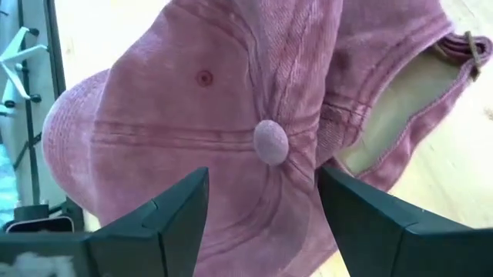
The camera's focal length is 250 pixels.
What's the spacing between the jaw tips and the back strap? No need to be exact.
about 4 inches
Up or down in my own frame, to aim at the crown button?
up
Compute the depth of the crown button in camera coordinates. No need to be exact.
about 4 inches
